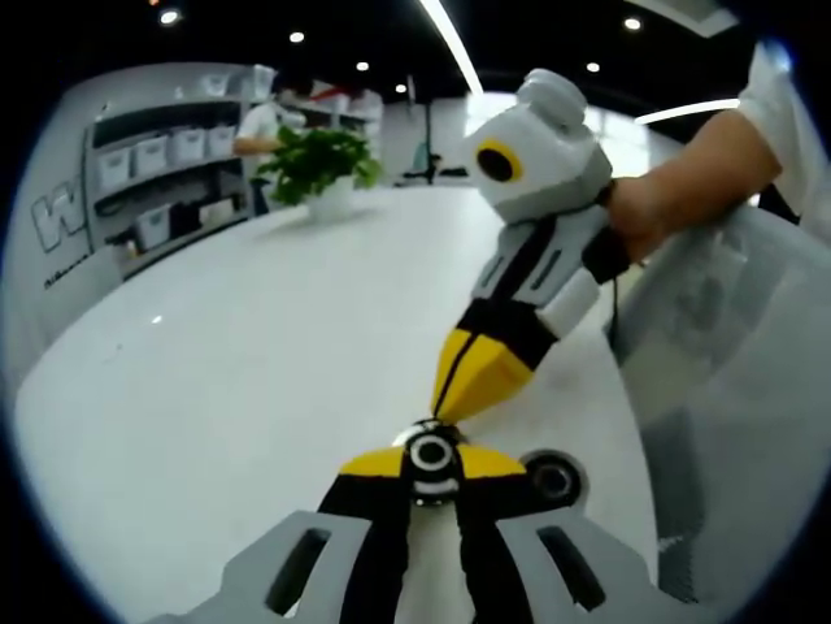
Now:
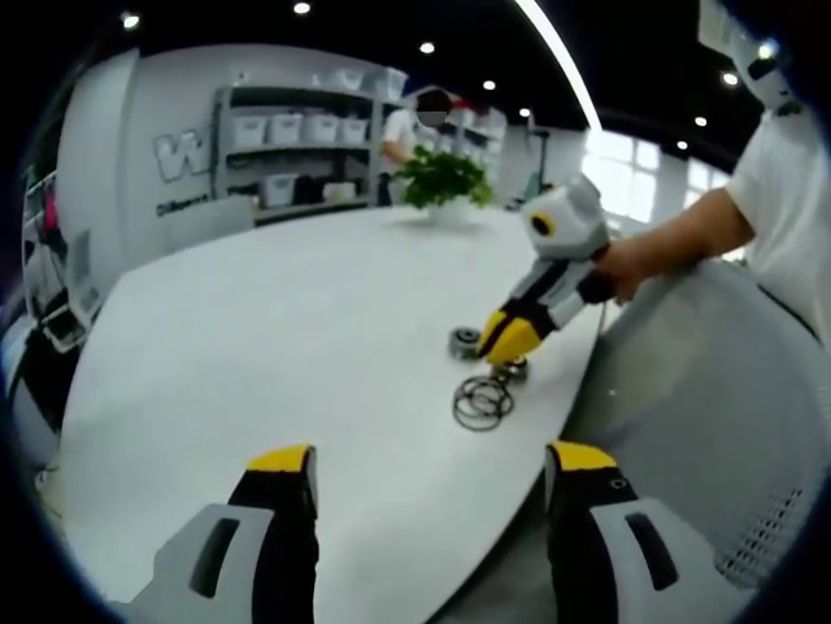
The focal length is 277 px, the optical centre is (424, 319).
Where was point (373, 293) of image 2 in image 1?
[230, 364]
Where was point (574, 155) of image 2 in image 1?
[458, 121]
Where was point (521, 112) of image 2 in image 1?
[397, 89]
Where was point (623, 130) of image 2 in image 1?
[507, 89]
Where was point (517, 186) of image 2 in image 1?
[403, 161]
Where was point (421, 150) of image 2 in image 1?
[286, 133]
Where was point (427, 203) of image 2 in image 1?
[304, 195]
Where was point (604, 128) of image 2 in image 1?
[486, 90]
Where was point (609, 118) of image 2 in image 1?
[491, 79]
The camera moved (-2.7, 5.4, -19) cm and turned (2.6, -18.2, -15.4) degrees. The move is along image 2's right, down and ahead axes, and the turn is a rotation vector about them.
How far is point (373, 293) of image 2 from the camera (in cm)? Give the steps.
Same point in image 1: (230, 364)
Lens distortion: too large to triangulate
Depth ≈ 43.8 cm
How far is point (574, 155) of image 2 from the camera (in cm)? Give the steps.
Same point in image 1: (458, 121)
Lens distortion: too large to triangulate
Depth ≈ 376.6 cm
